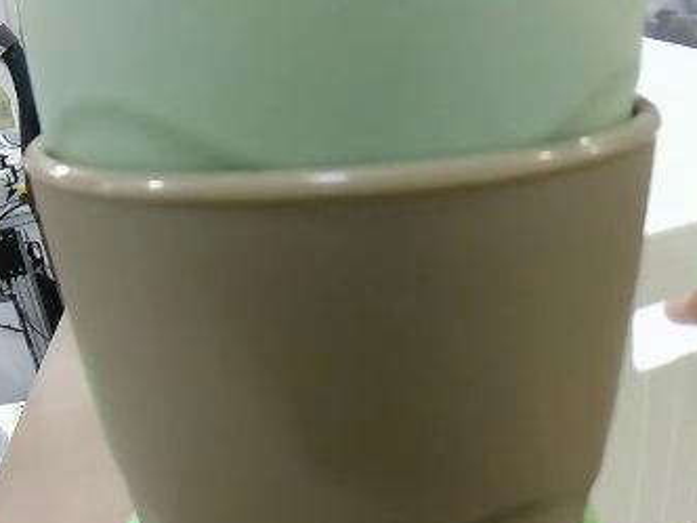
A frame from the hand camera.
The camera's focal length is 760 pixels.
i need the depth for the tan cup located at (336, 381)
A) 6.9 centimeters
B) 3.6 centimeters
A)
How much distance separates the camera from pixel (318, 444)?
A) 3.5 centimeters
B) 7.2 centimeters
B)
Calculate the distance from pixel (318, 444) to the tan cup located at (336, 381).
0.8 centimeters.
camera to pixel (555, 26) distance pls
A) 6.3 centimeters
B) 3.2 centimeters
A)
